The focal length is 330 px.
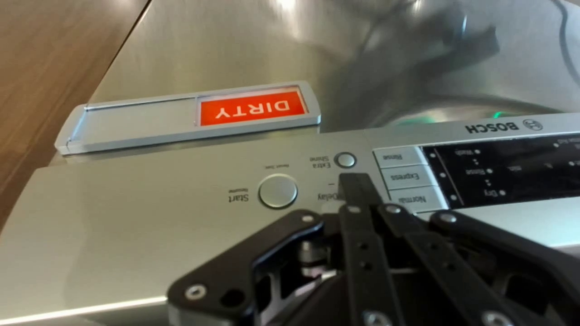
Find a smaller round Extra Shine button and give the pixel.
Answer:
(345,160)

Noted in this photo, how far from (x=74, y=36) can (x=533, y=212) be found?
0.48 metres

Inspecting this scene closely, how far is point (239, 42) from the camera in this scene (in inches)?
14.43

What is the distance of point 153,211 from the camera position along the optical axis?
179 mm

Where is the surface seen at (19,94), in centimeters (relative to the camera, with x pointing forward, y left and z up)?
(30.3, 24.8, 6.3)

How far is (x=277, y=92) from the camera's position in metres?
0.26

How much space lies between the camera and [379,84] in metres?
0.30

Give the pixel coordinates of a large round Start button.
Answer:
[277, 190]

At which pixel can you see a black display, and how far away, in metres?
(507, 172), 0.192 metres

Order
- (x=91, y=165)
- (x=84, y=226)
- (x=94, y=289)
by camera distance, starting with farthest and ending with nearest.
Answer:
(x=91, y=165)
(x=84, y=226)
(x=94, y=289)

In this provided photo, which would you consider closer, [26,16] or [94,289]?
[94,289]

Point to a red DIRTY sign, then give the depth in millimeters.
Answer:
[253, 107], 247 millimeters

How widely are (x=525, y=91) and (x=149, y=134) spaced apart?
310 mm

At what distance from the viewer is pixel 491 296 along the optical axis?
0.247 ft

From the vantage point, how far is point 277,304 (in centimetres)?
10.9

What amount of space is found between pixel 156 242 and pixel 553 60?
40.4cm

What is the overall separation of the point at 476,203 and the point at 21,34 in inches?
20.17

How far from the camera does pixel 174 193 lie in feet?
0.61

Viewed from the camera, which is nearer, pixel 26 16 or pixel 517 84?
pixel 517 84

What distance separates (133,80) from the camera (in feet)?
0.98

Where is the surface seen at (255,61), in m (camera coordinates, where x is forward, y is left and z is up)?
(0.329, 0.036, 0.102)
